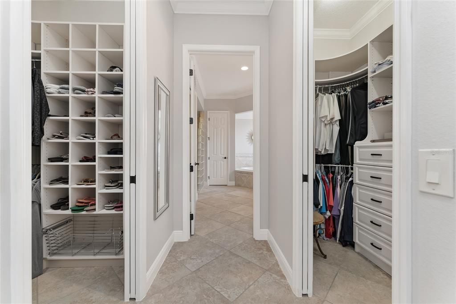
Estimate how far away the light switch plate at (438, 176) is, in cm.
48.9
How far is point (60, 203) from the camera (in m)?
1.82
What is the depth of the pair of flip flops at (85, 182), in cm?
188.8
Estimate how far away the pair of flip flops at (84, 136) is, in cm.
186.9
